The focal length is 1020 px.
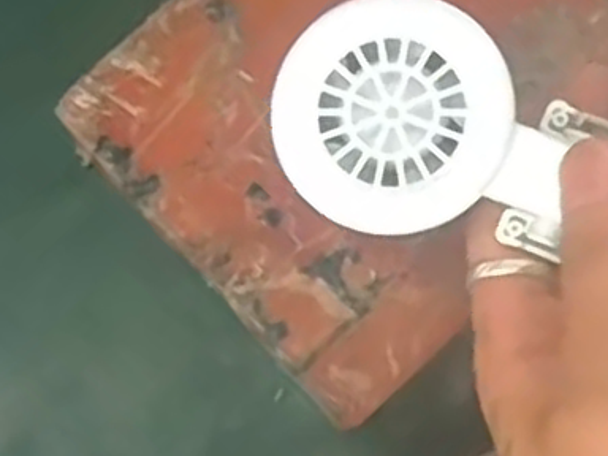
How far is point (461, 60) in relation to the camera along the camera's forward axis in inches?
9.62

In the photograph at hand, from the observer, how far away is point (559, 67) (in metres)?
0.31

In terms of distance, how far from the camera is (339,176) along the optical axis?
247mm

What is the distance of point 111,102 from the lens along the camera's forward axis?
30.0cm

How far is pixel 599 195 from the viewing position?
0.785 ft

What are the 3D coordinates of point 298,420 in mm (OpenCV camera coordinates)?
(-2, 62, 326)

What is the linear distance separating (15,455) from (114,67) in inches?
4.94

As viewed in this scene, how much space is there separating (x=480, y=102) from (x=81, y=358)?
0.16 meters

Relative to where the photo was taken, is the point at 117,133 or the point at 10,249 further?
the point at 10,249

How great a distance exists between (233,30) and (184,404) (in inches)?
4.64

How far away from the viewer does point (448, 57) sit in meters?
0.24

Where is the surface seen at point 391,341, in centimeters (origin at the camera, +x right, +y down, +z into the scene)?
(2.5, 3.2, 29.0)

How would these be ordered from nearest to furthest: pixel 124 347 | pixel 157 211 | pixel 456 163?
1. pixel 456 163
2. pixel 157 211
3. pixel 124 347

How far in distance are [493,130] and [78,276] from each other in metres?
0.15

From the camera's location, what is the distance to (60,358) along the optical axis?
32.4 cm

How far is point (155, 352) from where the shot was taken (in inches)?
12.89

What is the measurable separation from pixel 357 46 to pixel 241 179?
6.6 centimetres

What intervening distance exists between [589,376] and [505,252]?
5.5 cm

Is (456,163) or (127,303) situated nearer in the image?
(456,163)

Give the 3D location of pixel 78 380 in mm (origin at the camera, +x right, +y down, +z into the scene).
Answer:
(-72, 49, 323)

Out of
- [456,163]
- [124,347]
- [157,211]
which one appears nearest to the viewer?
[456,163]

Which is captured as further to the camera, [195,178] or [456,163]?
[195,178]

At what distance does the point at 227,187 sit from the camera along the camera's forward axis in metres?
0.30
